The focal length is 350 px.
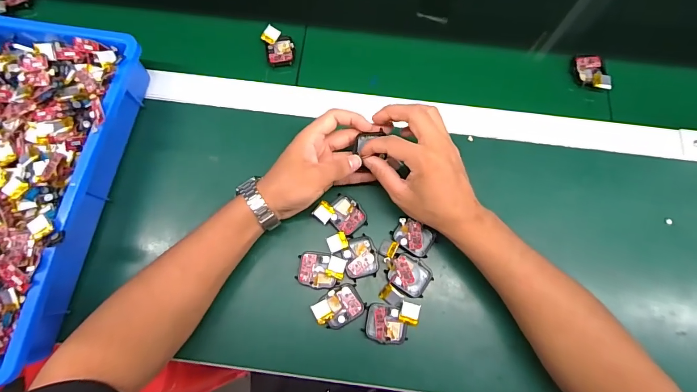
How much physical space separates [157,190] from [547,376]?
0.499 meters

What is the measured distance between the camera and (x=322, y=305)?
37.6 centimetres

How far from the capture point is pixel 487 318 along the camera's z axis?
391mm

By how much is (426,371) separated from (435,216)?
17.7 centimetres

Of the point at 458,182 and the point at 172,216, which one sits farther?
the point at 172,216

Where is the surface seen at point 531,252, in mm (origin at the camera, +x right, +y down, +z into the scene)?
(179, 55, 347)

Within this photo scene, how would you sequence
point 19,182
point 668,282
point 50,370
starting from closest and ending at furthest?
point 50,370 < point 19,182 < point 668,282

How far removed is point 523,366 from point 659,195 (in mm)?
263

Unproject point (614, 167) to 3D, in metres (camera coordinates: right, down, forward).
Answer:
(0.322, -0.035, 0.430)

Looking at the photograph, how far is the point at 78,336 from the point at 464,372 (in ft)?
1.234

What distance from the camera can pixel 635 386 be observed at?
0.950 ft

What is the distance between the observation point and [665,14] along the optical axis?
0.702 metres

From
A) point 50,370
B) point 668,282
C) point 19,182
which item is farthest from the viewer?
point 668,282

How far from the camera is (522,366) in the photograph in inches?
14.49

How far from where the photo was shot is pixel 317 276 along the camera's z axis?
15.43 inches

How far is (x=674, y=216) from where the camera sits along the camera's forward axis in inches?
16.32

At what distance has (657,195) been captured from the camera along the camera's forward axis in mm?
418

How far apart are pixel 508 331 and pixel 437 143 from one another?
21.9 cm

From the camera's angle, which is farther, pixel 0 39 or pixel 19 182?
pixel 0 39

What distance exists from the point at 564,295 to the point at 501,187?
150 millimetres

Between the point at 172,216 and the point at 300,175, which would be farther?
the point at 172,216

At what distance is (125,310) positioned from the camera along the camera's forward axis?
32.3 cm

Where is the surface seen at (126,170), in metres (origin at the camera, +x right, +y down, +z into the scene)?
(-0.271, -0.031, 0.433)
